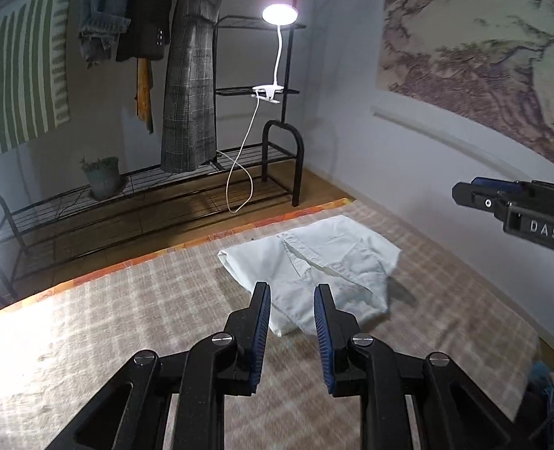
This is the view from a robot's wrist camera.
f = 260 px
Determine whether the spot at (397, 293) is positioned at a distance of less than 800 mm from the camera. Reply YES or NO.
YES

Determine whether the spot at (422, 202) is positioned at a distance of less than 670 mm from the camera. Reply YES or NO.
NO

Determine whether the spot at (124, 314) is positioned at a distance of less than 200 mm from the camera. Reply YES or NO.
NO

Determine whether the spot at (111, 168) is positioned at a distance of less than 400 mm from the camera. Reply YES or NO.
NO

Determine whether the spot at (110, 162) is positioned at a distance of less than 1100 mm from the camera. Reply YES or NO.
YES

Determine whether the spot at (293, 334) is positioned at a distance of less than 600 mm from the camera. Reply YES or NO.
YES

